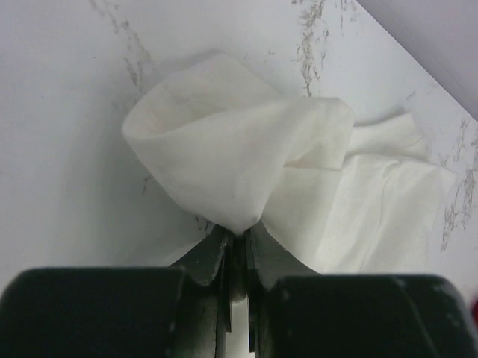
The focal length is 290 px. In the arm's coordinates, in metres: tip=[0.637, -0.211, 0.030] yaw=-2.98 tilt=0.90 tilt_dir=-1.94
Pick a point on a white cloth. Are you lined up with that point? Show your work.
White cloth: pixel (349, 195)
Going straight down, the gripper lands at: (231, 213)
Offset right in the picture ≈ 0.081 m
Offset up in the picture ≈ 0.003 m
Picture right, in the arm's axes = (cos(yaw), sin(yaw)) = (cos(-2.98), sin(-2.98)) = (-0.987, -0.161)
Picture up, in the arm's axes = (-sin(yaw), cos(yaw)) = (0.161, -0.987)
Move = offset right × picture right + offset up × picture up = 0.081 × (-0.987, -0.161) + 0.003 × (0.161, -0.987) = (-0.079, -0.016) m
Target = tip + move = (0.637, -0.211) + (-0.079, -0.016) = (0.558, -0.227) m
Distance to move = √((-0.079)² + (-0.016)²) = 0.081 m
Lined up (within 0.02 m)? 0.081 ≥ 0.02, so no
